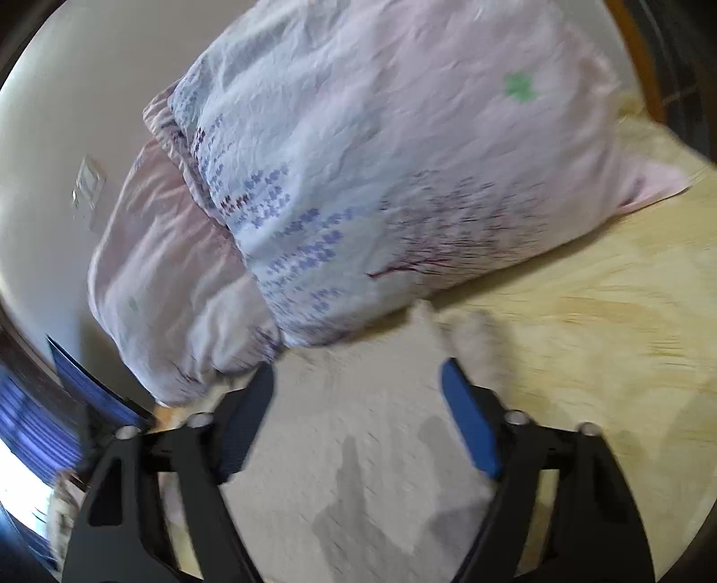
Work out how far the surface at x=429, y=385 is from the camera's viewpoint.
Approximately 18.2 cm.
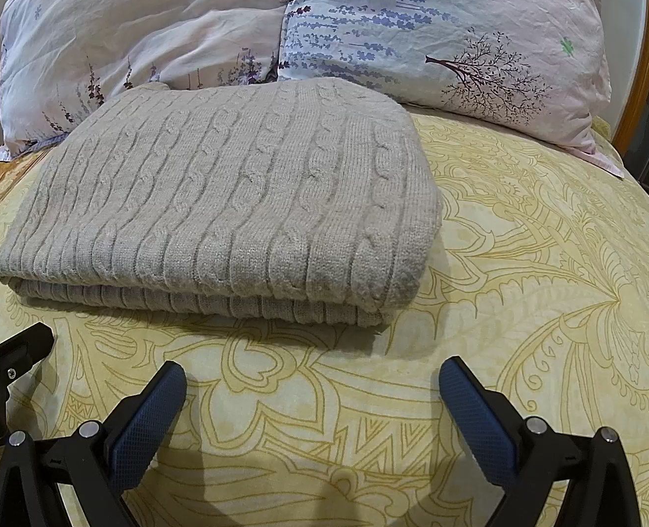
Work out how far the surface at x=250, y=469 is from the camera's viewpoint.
Approximately 8.4 cm.
